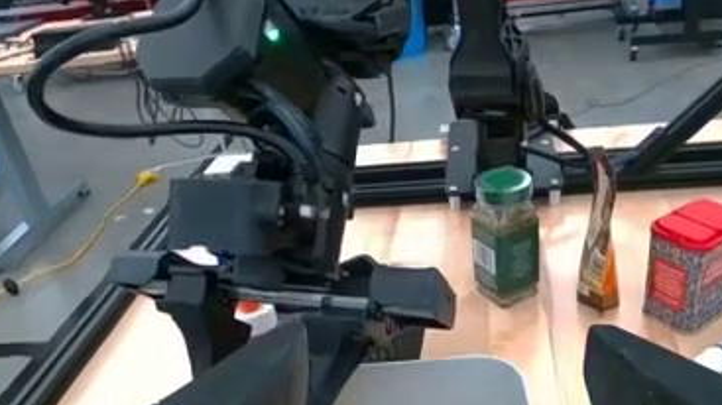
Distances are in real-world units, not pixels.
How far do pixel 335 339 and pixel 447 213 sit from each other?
0.395m

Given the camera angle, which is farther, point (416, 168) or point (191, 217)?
point (416, 168)

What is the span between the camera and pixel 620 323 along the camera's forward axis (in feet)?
1.586

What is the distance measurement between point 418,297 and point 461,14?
0.383 m

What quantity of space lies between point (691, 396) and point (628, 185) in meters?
0.640

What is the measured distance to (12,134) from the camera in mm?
2674

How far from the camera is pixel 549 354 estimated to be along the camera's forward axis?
464 mm

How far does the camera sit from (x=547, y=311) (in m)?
0.510

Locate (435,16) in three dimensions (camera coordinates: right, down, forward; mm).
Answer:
(496, -1214, 4249)

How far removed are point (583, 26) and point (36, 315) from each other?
3956 mm

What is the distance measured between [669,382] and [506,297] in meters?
0.456

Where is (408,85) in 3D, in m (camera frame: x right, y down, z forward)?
(0.277, -0.669, 3.716)

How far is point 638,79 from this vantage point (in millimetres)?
3470

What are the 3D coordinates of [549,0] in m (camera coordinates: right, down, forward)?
(1.332, -1.412, 4.508)

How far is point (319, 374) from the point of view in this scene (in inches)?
11.97

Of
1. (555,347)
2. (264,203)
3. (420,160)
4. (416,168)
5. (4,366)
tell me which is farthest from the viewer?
(4,366)

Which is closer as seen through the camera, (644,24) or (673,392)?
(673,392)

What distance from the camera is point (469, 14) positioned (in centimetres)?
59.6

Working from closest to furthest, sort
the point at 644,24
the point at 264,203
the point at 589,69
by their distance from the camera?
the point at 264,203, the point at 589,69, the point at 644,24

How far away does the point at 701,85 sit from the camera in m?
3.284

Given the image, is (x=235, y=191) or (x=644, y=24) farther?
(x=644, y=24)

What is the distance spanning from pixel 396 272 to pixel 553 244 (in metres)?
0.345

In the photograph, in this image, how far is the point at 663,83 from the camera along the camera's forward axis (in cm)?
338.4
